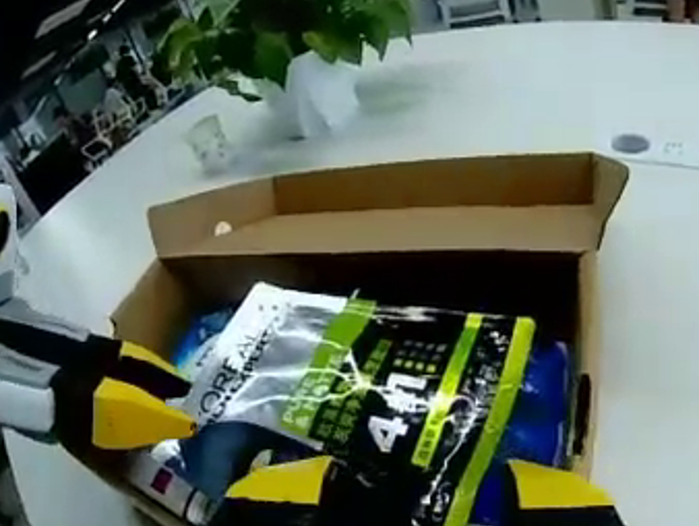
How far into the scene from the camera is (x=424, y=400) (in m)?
0.161

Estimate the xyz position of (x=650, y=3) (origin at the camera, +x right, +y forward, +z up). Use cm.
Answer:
(183.8, 192.2, 168.4)

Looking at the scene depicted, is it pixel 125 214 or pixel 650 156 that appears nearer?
pixel 650 156

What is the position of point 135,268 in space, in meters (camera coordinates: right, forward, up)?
(-0.291, 0.542, -0.007)

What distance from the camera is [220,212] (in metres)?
0.376

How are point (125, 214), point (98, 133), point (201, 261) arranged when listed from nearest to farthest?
point (201, 261)
point (125, 214)
point (98, 133)

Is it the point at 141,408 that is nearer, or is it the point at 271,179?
the point at 141,408

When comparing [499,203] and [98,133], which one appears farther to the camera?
[98,133]

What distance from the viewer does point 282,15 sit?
50.0cm

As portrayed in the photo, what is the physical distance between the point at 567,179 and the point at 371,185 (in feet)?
0.541

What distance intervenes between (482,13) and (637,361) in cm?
315.0

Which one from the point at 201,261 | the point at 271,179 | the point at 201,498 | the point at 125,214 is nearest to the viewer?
the point at 201,498

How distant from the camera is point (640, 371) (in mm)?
195

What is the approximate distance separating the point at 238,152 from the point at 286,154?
0.494 ft

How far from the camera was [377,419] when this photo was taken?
0.162 metres

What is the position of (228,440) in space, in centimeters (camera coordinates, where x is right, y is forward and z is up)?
(-5.7, 18.4, -8.0)

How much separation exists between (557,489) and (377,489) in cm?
7.9

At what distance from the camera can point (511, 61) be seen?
649mm

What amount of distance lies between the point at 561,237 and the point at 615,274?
10.1 centimetres

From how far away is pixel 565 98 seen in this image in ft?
1.560

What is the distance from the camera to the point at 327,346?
0.664 feet

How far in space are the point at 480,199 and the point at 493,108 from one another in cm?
25.0

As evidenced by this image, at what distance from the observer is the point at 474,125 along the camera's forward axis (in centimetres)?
49.4
